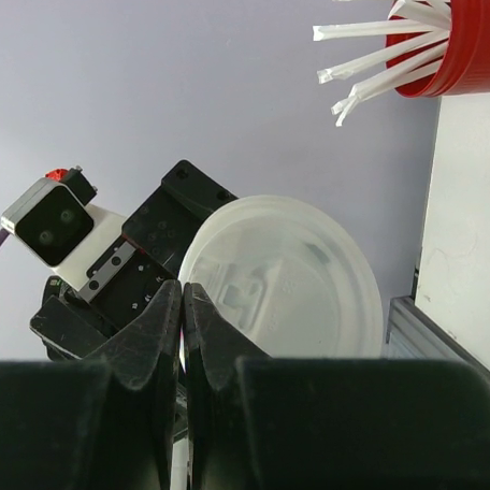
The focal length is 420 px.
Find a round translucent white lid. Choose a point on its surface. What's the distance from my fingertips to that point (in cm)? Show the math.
Where the fingertips would meet: pixel (181, 289), depth ~ 14.9 cm
Round translucent white lid: pixel (282, 270), depth ~ 17.6 cm
Forward = object depth - fingertip depth = 17.6 - 14.9 = 2.7 cm
Right of the fingertips ~ 4.1 cm
Down from the fingertips ~ -0.5 cm
Straight-line distance = sqrt(forward**2 + right**2 + down**2) = sqrt(2.7**2 + 4.1**2 + (-0.5)**2) = 4.9 cm
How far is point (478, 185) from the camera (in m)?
0.511
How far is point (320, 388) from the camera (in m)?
0.032
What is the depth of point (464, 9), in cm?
31.3
